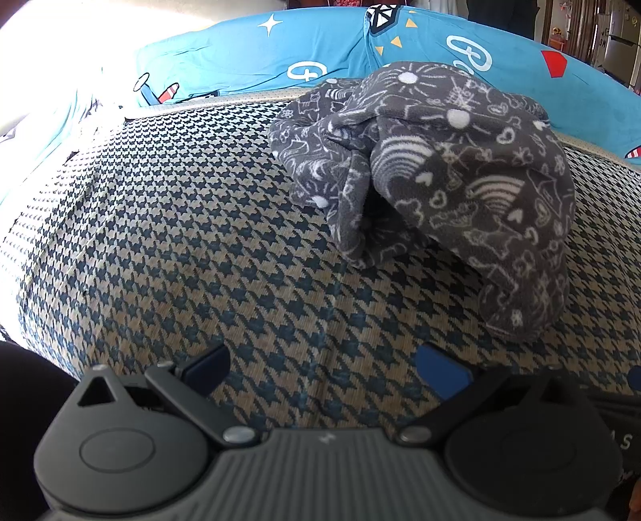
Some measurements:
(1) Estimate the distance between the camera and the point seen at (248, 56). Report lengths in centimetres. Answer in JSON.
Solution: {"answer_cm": 45.0}
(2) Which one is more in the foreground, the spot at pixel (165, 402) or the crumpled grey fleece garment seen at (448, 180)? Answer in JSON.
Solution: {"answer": "spot at pixel (165, 402)"}
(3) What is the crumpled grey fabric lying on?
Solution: It is lying on the houndstooth-patterned surface.
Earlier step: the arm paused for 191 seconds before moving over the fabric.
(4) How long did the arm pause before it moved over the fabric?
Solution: It paused for 191 seconds.
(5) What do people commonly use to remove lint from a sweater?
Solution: A lint roller
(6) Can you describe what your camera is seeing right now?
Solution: A crumpled grey fabric item with white printed shapes lies on a surface covered in a dark houndstooth pattern. Bright blue fabric with cartoon-like prints runs along the back, and a dark gripper fills the bottom of the view. The left side is washed out by strong light.
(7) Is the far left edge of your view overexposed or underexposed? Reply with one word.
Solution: Overexposed
